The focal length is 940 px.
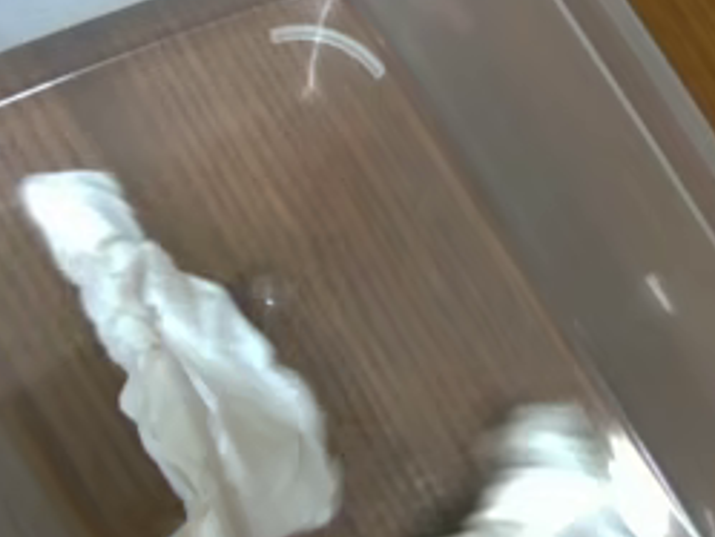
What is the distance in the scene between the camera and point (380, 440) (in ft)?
0.95

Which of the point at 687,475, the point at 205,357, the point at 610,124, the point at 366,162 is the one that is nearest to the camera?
the point at 610,124

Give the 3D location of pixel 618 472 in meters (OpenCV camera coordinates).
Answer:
(0.086, 0.067, 0.295)

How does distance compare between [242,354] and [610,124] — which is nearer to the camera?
[610,124]

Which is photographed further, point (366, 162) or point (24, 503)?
point (366, 162)

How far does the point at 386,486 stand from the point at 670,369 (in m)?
0.09

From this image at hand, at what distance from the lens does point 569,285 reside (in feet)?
0.99

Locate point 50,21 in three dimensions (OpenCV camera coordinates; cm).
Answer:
(-8.3, -6.8, 28.4)

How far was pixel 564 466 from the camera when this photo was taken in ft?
0.92

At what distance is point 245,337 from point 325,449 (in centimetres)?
4.0

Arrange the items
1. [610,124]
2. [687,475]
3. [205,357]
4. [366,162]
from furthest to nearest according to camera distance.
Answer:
[366,162] > [687,475] > [205,357] > [610,124]

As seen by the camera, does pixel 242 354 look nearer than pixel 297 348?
Yes

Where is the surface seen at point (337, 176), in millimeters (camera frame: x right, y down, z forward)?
(-5, -30, 315)

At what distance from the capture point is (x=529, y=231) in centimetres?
30.8

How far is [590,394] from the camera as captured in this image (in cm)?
30.3

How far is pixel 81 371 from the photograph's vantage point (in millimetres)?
281

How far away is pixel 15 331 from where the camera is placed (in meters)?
0.28

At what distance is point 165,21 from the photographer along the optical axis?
310 mm

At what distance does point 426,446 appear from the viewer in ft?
0.95

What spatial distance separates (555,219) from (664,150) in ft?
0.20

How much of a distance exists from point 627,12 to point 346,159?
0.11m

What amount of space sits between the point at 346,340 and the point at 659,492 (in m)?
0.12

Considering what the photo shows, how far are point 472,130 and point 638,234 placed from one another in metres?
0.08
